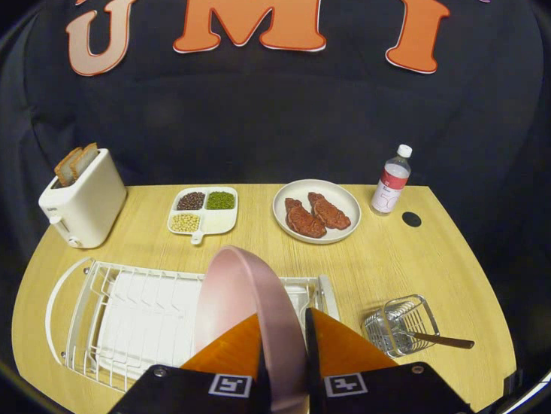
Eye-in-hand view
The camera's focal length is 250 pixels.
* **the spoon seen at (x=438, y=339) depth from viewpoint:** 205 millimetres
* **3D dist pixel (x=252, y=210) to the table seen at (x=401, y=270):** 338 millimetres
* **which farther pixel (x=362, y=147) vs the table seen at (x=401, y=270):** pixel (x=362, y=147)
